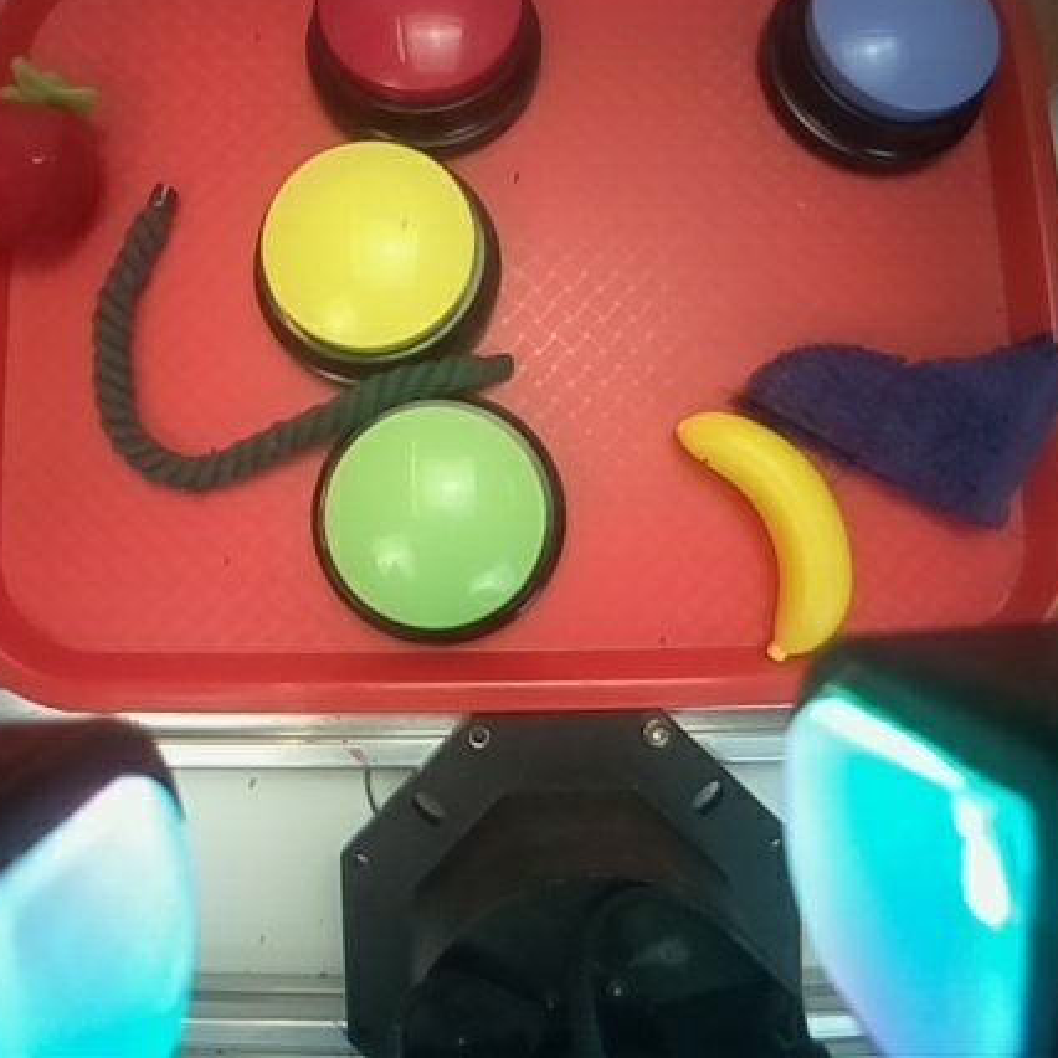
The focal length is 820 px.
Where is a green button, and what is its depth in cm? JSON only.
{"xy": [443, 497], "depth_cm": 25.6}
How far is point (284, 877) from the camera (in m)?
0.28
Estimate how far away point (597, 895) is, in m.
0.20
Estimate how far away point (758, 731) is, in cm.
28.2
